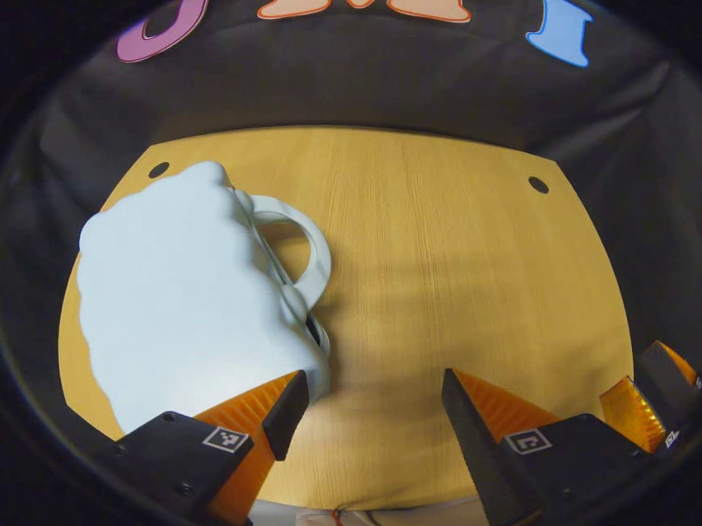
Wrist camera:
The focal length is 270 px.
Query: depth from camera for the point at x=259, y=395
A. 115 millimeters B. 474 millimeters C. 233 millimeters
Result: A
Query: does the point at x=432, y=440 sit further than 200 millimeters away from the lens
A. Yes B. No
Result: A
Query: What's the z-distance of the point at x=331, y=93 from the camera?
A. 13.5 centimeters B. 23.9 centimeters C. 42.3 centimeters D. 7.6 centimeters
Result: C
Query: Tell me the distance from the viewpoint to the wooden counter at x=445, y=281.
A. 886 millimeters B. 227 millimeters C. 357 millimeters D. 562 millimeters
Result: C
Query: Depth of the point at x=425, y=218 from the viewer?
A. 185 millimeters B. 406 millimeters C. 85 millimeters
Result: B
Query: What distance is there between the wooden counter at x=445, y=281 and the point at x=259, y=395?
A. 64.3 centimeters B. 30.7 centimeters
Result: B
